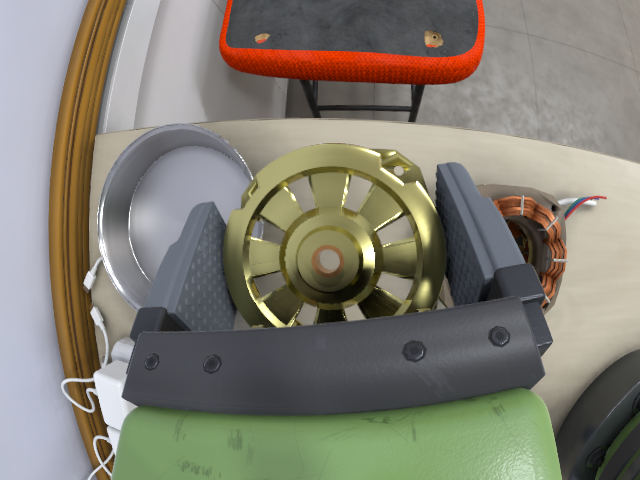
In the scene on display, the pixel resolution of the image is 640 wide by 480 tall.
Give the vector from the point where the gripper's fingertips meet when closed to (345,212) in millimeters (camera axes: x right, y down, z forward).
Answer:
(5, -1, -17)

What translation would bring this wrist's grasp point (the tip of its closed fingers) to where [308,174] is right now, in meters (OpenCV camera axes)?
(-0.008, -0.015, -0.015)

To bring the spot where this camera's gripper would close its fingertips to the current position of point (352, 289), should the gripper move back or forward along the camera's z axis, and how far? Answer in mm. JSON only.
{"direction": "back", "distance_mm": 17}

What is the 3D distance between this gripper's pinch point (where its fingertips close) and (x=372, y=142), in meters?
0.124

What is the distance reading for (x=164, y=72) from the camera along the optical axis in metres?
0.401

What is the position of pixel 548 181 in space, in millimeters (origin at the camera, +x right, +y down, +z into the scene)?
(181, -46, 212)

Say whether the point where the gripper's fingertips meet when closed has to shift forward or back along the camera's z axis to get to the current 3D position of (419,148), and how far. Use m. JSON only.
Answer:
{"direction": "forward", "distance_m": 0.096}

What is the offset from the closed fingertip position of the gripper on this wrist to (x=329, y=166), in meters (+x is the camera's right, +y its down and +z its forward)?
(0.000, -0.017, -0.017)

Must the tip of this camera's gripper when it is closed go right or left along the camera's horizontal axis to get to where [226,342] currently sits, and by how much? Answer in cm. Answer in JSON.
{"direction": "left", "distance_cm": 2.5}

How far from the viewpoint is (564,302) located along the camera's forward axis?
8.50 inches

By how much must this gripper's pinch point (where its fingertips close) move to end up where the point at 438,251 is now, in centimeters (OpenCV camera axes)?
(3.8, 1.3, -2.2)

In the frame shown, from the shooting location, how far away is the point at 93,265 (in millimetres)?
280

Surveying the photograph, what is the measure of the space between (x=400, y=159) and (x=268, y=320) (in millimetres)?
86

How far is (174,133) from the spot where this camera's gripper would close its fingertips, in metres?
0.160

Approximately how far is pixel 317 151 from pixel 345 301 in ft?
0.178

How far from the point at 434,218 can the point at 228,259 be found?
0.253ft

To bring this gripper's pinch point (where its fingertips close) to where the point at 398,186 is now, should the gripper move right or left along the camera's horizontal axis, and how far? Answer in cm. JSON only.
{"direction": "right", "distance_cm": 2.3}

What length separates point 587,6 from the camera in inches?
32.39

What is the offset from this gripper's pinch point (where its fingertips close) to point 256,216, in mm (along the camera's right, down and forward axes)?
(-27, 0, -11)

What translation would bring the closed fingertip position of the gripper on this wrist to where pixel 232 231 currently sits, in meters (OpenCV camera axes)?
(-0.037, 0.006, -0.010)
